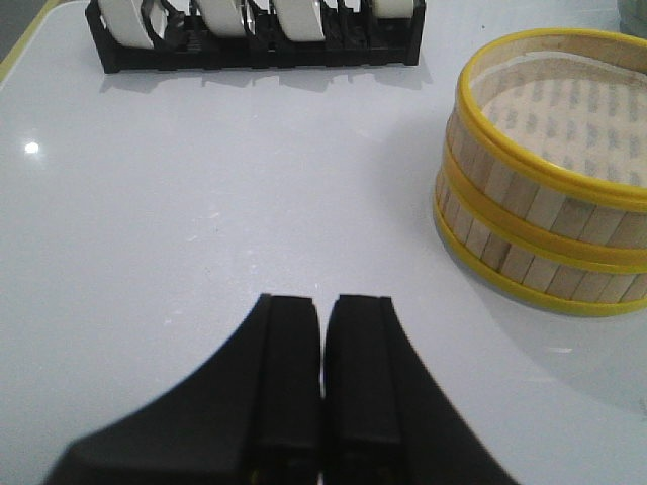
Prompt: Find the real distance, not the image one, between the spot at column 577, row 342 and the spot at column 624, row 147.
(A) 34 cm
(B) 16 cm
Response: B

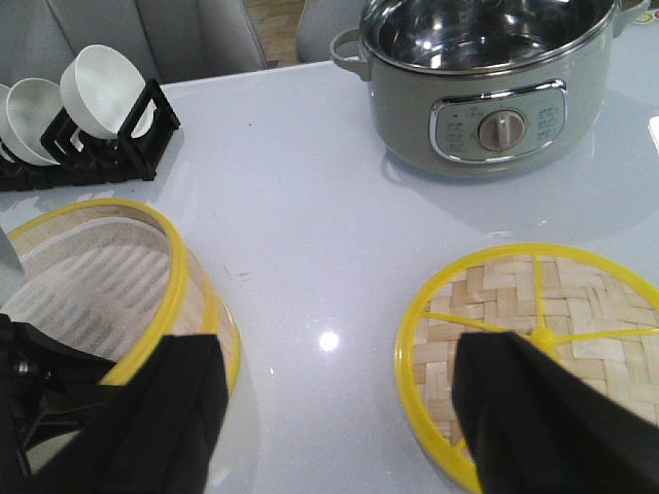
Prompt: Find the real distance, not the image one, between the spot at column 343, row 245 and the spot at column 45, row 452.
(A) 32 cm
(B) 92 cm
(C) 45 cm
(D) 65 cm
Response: A

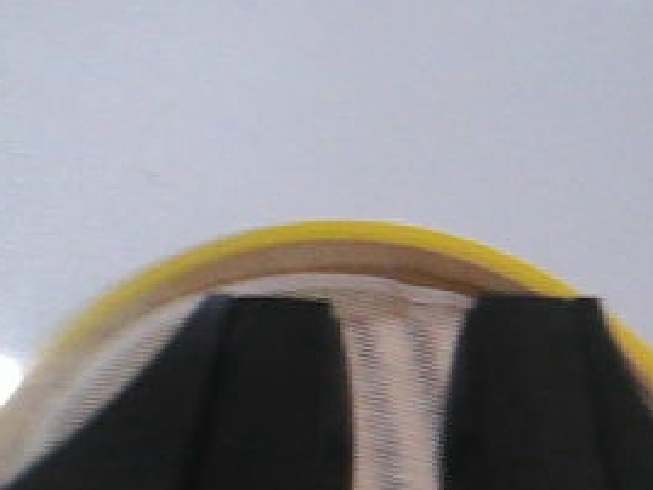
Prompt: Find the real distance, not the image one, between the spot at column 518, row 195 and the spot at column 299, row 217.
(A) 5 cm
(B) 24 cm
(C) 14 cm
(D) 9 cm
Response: D

